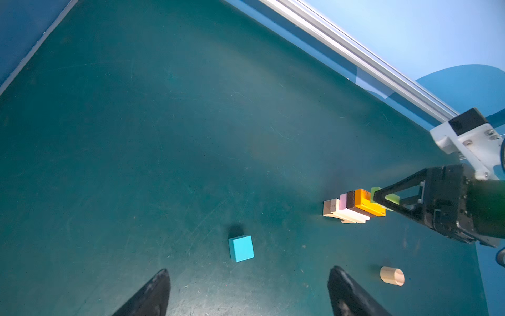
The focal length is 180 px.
### Would 'it's to the right of the tan short cylinder at (392, 274)' be a correct hint for locating the teal cube at (241, 244) in this photo?
no

### If I put my fingers on the left side of the teal cube at (241, 244), from the camera's view, are they between the teal cube at (241, 244) and the tan short cylinder at (392, 274)?
no

